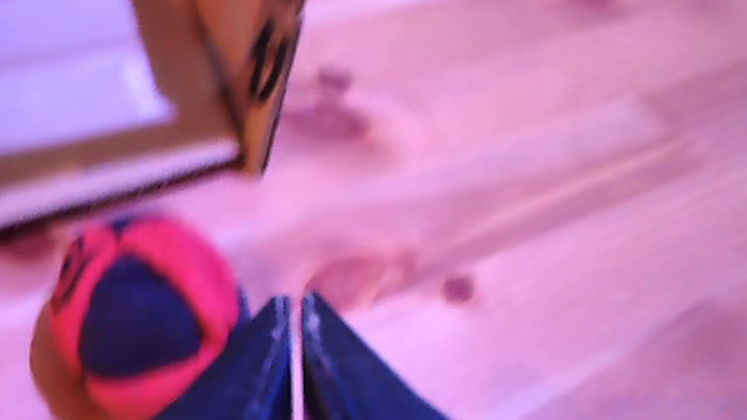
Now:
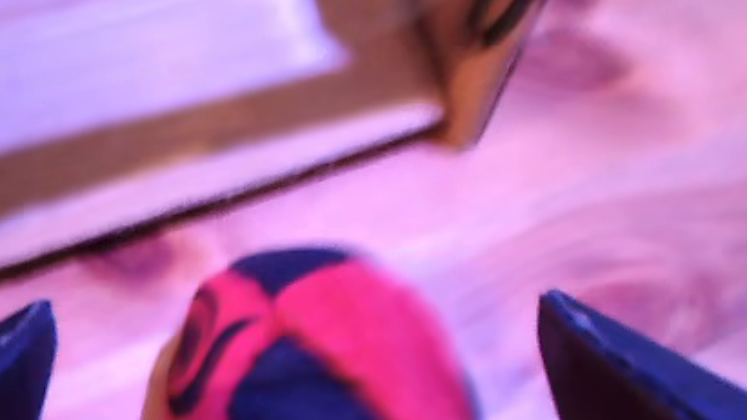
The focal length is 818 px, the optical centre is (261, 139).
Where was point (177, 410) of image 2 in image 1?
[57, 308]
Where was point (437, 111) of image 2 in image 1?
[235, 148]
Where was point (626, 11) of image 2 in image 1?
[369, 92]
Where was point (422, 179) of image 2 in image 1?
[228, 194]
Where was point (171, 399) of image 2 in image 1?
[55, 301]
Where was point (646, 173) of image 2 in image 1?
[375, 191]
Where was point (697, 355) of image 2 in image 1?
[395, 294]
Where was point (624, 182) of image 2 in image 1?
[361, 196]
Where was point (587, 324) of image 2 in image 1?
on the gripper
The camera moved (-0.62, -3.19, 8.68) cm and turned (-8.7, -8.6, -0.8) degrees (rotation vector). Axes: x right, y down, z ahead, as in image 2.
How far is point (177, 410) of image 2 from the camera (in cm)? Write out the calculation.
Same point in image 1: (57, 308)
Lens distortion: small
Without the rotation = (57, 308) rotated by (8.7, 8.6, 0.8) degrees = (185, 177)
Parallax in y = 177 − 410 = -233 px
Pixels from centre = 177 − 139 = 38 px
Depth = (focal length × move down − pixels from centre × move ahead) ÷ parallax = (818 × (-3.19) − 38 × 8.68) ÷ (-233) = (-2609.42 − 329.84) ÷ (-233) = -2939.26 ÷ (-233) = 12.6 cm
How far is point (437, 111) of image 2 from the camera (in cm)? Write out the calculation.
Same point in image 1: (235, 148)
Lens distortion: small
Without the rotation = (235, 148) rotated by (8.7, 8.6, 0.8) degrees = (360, 23)
Parallax in y = 23 − 111 = -88 px
Pixels from centre = 23 − 139 = -116 px
Depth = (focal length × move down − pixels from centre × move ahead) ÷ parallax = (818 × (-3.19) − (-116) × 8.68) ÷ (-88) = (-2609.42 − (-1006.88)) ÷ (-88) = -1602.54 ÷ (-88) = 18.2 cm
